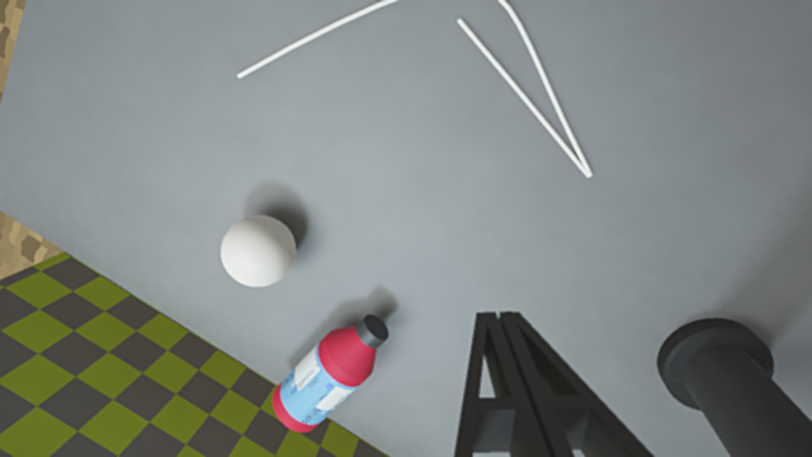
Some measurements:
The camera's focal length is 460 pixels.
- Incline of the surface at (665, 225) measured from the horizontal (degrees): 0
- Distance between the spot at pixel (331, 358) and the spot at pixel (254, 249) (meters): 0.125
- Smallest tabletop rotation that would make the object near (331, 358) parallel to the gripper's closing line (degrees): 49
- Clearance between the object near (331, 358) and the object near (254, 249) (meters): 0.072
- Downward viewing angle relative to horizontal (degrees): 69
